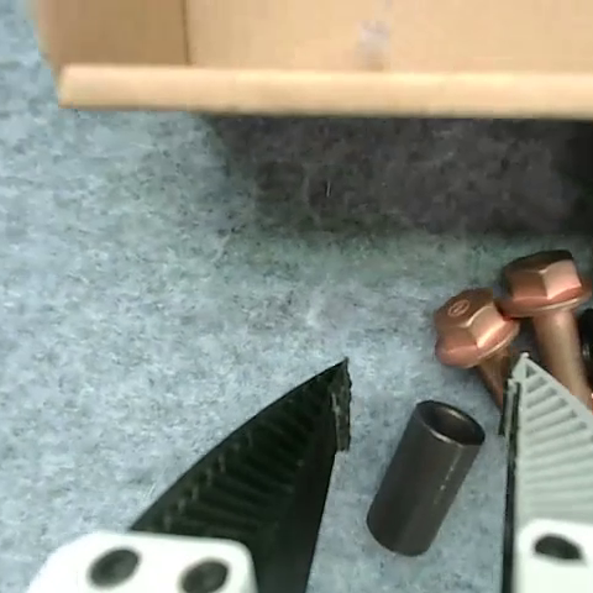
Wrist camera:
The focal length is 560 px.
Operator: what's the real distance the loose sleeve at (426, 475) to the cardboard box at (350, 89)
Don't use digits.
Robot: Nine centimetres
Operator: Can you tell me whether the loose sleeve or the cardboard box is closer to the camera?
Robot: The cardboard box
Operator: how long is the loose sleeve
Don't use digits.
Robot: Four centimetres
